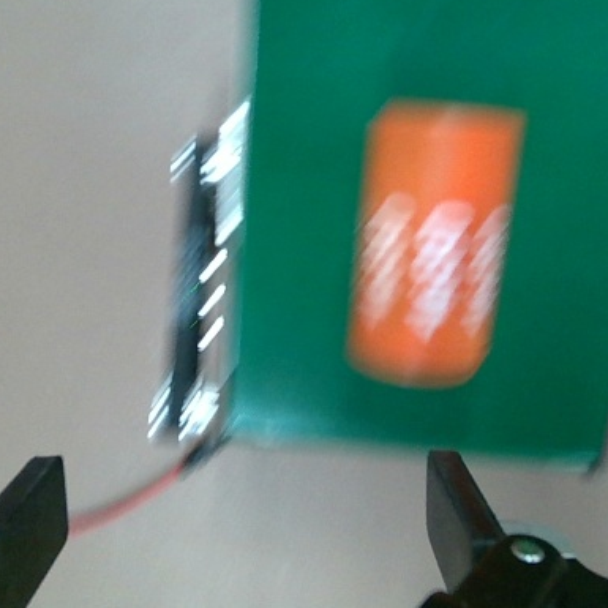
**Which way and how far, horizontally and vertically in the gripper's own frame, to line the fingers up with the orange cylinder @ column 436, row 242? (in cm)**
right: 6.1 / up: 5.6

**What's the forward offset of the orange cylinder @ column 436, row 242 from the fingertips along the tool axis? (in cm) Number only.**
5.4

